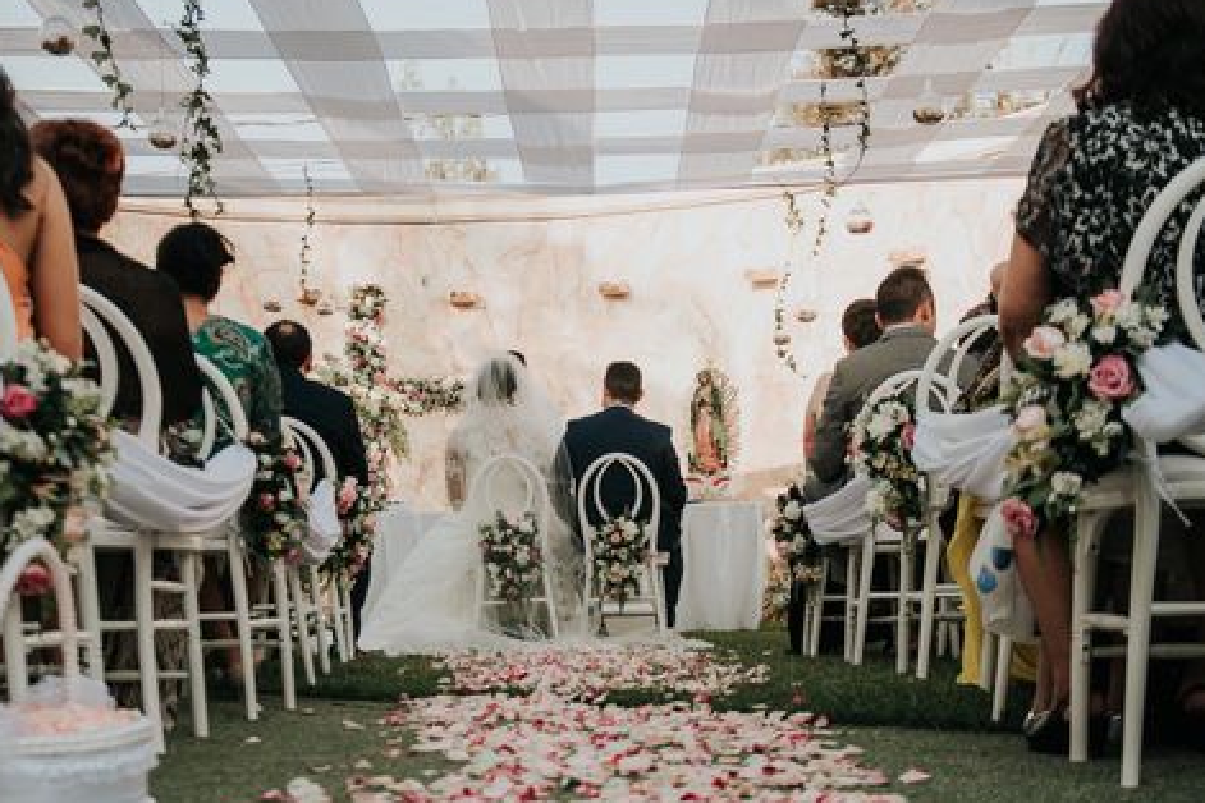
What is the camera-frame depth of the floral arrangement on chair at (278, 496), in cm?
359.8
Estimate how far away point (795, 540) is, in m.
5.355
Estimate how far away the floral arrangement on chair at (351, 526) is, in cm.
508.2
